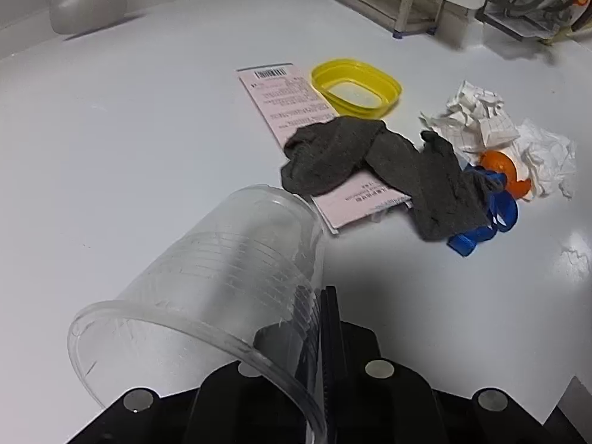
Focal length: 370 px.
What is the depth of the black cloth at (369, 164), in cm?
22.0
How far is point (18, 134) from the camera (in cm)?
23.3
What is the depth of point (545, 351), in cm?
18.2
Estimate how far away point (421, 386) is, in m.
0.071
